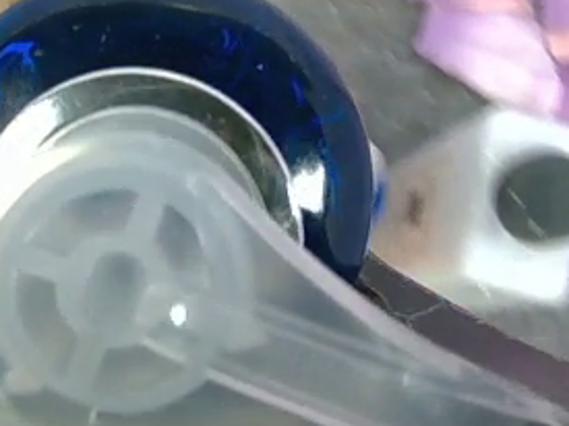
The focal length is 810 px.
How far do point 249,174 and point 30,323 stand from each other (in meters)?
0.03

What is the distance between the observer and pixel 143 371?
80 millimetres

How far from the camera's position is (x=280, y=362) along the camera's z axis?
0.270ft

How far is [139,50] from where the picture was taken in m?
0.10

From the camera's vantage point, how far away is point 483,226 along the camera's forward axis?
0.34 m

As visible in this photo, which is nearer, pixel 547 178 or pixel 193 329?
pixel 193 329

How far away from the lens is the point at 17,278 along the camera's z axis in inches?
3.13

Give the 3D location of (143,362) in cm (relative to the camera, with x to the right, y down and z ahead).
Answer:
(-1.4, 1.5, 8.0)

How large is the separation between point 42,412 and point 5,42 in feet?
0.15

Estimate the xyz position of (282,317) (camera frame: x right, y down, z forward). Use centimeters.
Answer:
(0.0, 1.0, 8.3)

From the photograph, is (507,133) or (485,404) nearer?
(485,404)

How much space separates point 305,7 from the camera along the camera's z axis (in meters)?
0.51

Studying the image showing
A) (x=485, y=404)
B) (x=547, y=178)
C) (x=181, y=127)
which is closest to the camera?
(x=485, y=404)

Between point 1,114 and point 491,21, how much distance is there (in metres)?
0.46

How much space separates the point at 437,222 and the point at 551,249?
0.05 m

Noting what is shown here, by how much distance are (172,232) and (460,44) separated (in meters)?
0.46

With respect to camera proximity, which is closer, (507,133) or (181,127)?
(181,127)

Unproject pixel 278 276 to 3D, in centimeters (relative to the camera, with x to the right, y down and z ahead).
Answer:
(-0.1, 0.6, 8.3)

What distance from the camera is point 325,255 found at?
0.11 metres

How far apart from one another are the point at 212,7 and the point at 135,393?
0.162 ft

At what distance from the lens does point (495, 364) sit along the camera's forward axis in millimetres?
85

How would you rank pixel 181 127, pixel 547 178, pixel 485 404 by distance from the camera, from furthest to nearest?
pixel 547 178 → pixel 181 127 → pixel 485 404

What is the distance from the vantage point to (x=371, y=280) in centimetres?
11.1
